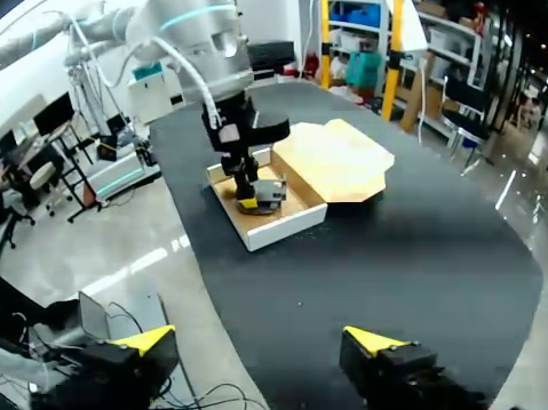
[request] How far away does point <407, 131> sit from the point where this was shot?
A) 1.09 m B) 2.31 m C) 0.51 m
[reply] B
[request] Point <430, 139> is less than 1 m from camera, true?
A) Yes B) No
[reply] B
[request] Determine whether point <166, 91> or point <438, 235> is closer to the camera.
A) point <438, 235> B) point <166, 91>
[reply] A
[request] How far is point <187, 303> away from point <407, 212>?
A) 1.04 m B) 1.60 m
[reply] A
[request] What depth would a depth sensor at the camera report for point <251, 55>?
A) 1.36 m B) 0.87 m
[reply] A
